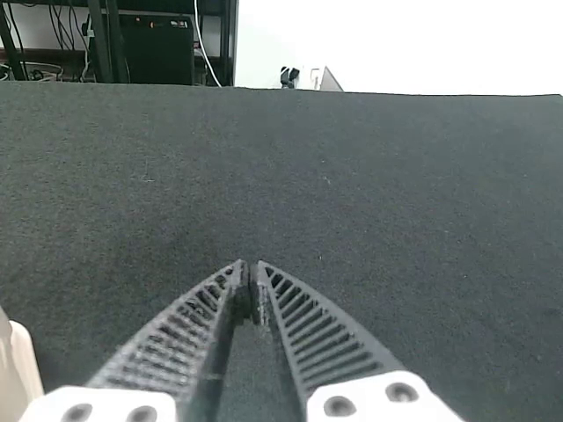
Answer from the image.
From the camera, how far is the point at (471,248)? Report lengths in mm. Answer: 333 mm
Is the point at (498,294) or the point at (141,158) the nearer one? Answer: the point at (498,294)
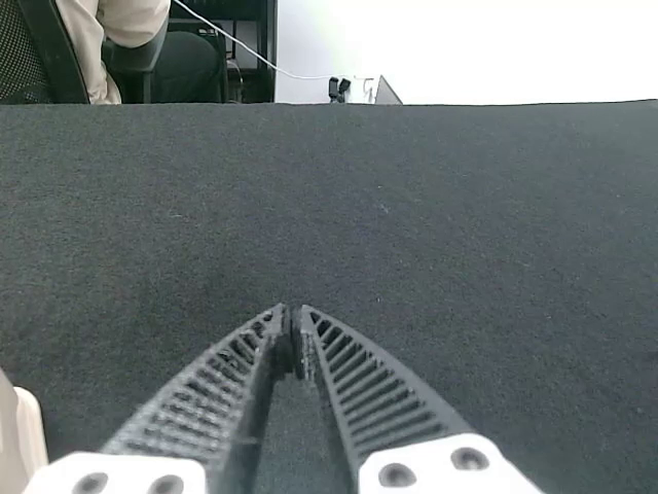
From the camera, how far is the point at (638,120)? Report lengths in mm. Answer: 430 mm
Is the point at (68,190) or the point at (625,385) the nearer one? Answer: the point at (625,385)
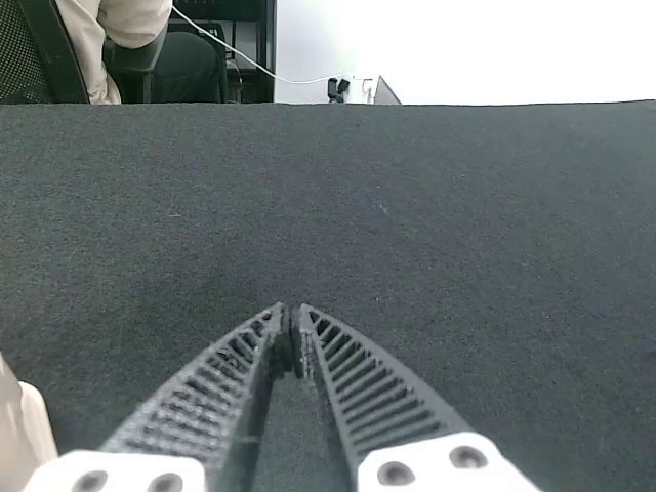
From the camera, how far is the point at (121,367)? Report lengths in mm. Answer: 241 mm
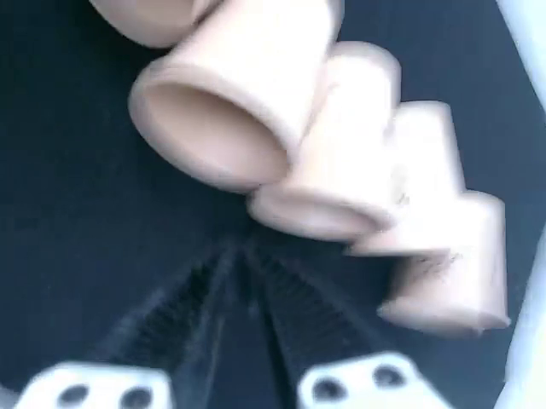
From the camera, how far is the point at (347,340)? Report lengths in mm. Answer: 89 mm
